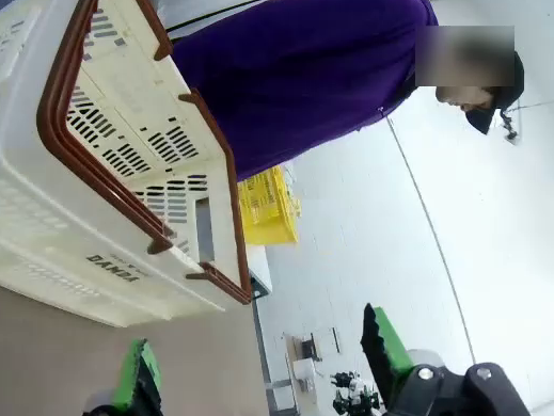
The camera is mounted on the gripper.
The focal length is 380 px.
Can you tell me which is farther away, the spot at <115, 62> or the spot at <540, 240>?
The spot at <540, 240>.
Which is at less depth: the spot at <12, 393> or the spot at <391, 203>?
The spot at <12, 393>.
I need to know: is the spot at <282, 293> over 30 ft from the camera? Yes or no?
No.
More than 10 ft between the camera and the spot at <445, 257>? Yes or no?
Yes.
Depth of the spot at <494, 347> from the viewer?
Roughly 10.8 ft.
